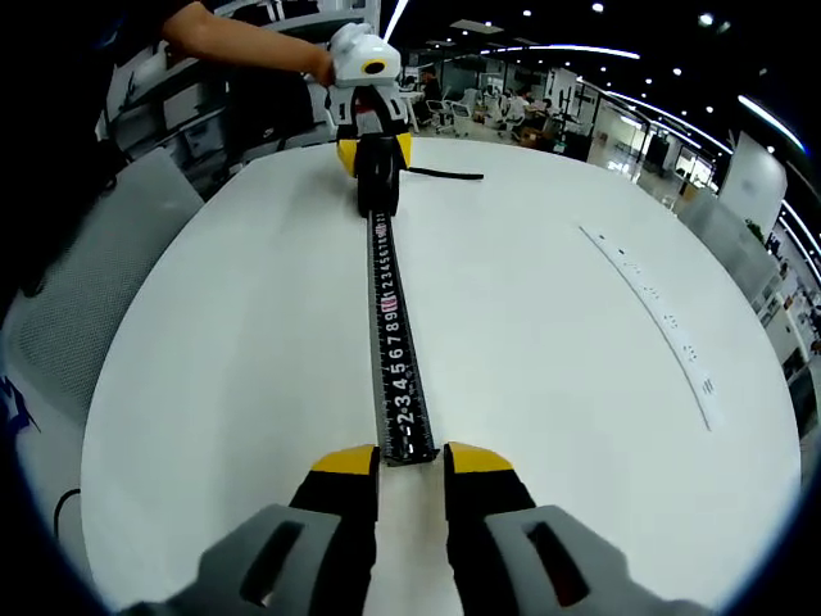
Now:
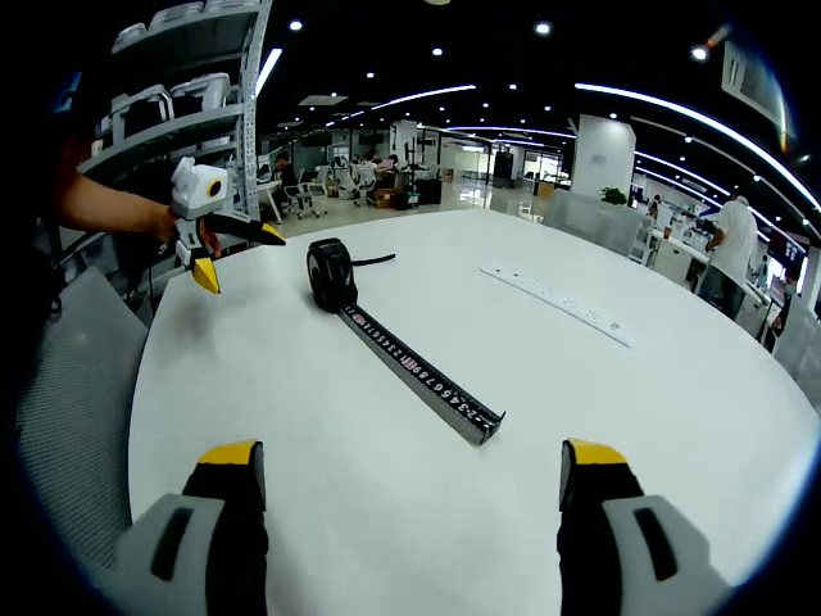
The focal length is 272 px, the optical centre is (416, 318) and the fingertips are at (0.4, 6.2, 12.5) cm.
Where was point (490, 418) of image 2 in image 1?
[422, 442]
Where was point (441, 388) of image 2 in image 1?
[399, 356]
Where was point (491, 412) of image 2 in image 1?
[429, 435]
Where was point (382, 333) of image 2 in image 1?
[390, 254]
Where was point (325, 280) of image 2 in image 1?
[365, 173]
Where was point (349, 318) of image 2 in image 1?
[372, 227]
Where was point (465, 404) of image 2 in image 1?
[407, 398]
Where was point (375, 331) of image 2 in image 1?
[385, 249]
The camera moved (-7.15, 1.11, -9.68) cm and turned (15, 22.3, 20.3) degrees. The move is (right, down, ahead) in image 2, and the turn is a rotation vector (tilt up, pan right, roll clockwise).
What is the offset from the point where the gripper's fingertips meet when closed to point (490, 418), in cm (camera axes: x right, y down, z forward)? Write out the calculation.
Match in image 1: (422, 442)
Lens distortion: small
Without the rotation = (422, 442) rotated by (-15, -22.3, -20.3) degrees = (374, 557)
Shift in y = 557 − 418 = 139 px
Pixels from centre = 557 − 318 = 239 px
Depth = (focal length × move down − pixels from centre × move ahead) / shift = (272 × 1.11 − 239 × (-9.68)) / 139 = (301.92 − (-2313.52)) / 139 = 2615.44 / 139 = 18.8 cm
Right of the camera ≈ 5.5 cm
Down from the camera ≈ 7.5 cm
From the fingertips = (right, down, depth) − fingertips = (5.5, 7.5, 18.8) − (0.4, 6.2, 12.5) = (5.1, 1.3, 6.3) cm
Between the fingers? no
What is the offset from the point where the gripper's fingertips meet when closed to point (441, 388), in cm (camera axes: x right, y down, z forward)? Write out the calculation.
Match in image 1: (399, 356)
Lens distortion: small
Without the rotation = (399, 356) rotated by (-15, -22.3, -20.3) degrees = (312, 466)
Shift in x = 312 − 441 = -129 px
Pixels from centre = 312 − 416 = -104 px
Depth = (focal length × move right − pixels from centre × move ahead) / shift = (272 × (-7.15) − (-104) × (-9.68)) / (-129) = (-1944.8 − 1006.72) / (-129) = -2951.52 / (-129) = 22.9 cm
Right of the camera = (x − centre x) × depth / focal length = (441 − 416) × 22.9 / 272 = 2.1 cm
Down from the camera = (y − centre y) × depth / focal length = (388 − 318) × 22.9 / 272 = 5.9 cm
From the fingertips = (right, down, depth) − fingertips = (2.1, 5.9, 22.9) − (0.4, 6.2, 12.5) = (1.7, -0.3, 10.4) cm
Between the fingers? no
